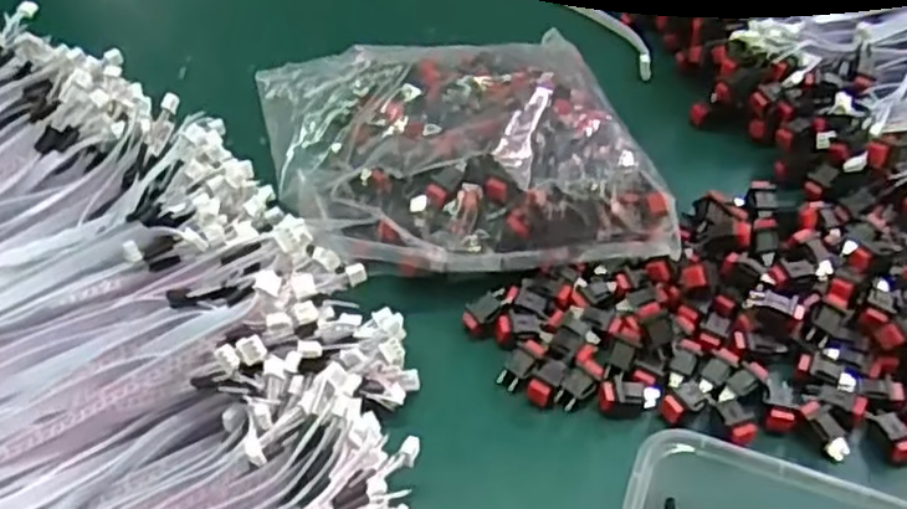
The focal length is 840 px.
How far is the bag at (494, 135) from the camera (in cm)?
45.1
